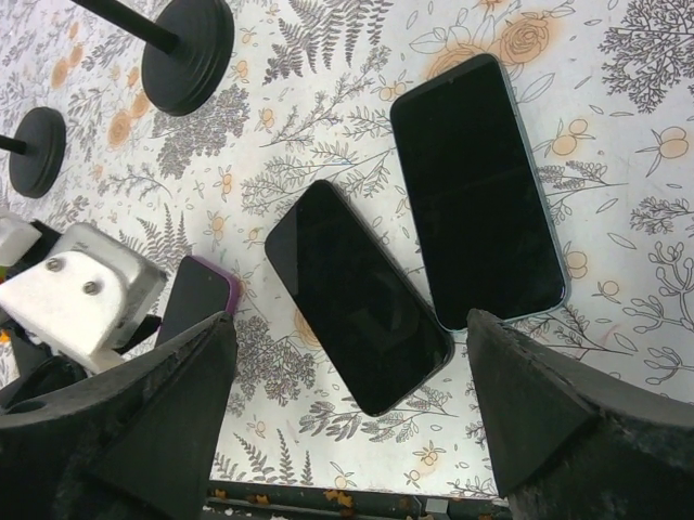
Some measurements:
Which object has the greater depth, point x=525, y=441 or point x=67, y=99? point x=67, y=99
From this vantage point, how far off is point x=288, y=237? about 32.4 cm
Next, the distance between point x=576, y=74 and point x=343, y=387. about 22.2 cm
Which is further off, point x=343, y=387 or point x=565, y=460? point x=343, y=387
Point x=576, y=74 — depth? about 24.1 cm
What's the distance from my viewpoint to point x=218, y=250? about 37.8 cm
